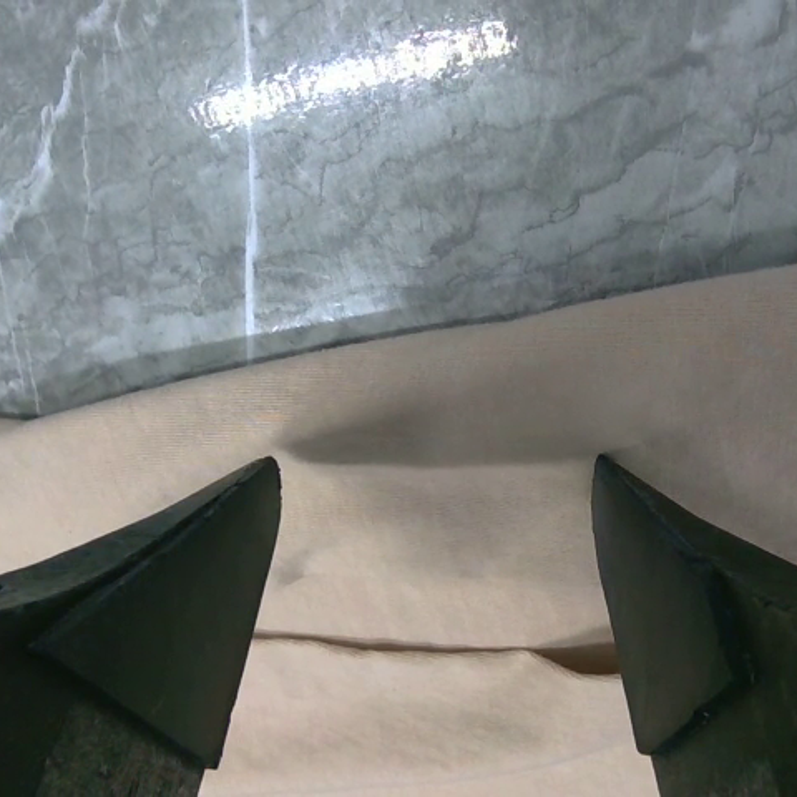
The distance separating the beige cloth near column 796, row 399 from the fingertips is 78 mm.
